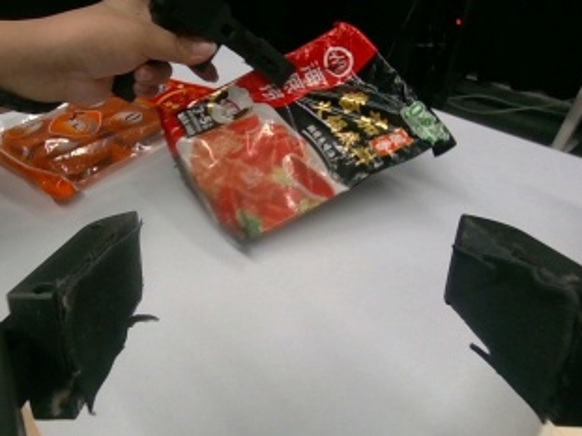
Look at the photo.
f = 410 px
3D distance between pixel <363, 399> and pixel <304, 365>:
3.8 cm
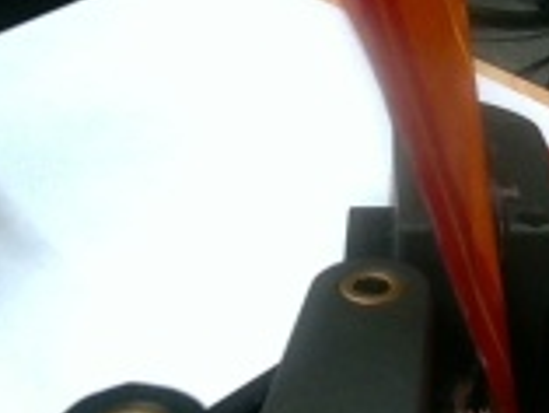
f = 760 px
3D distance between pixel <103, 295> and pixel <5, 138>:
19.3 cm
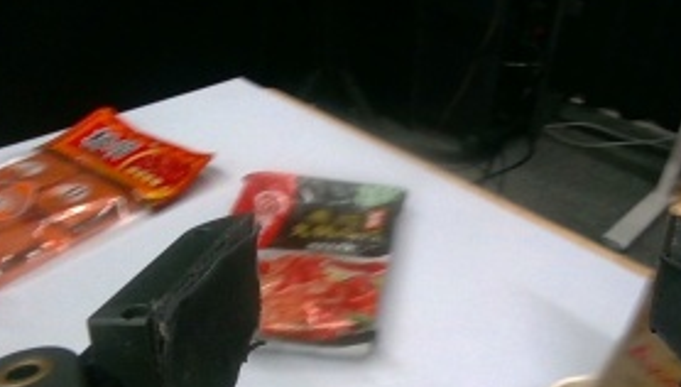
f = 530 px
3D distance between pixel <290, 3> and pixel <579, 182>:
108.3 cm
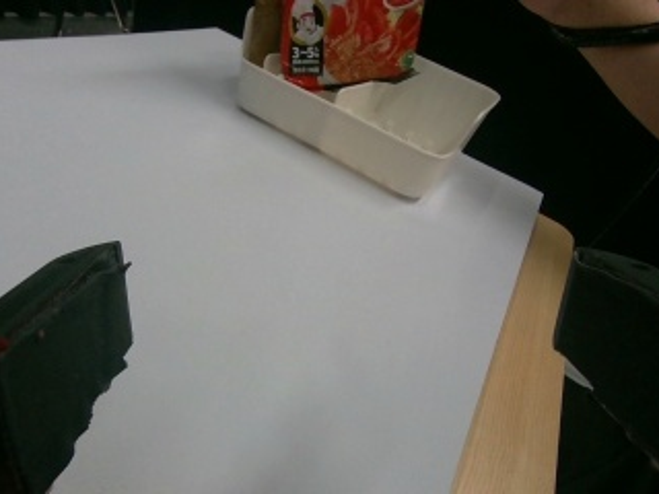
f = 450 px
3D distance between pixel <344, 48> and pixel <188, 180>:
20.0 cm
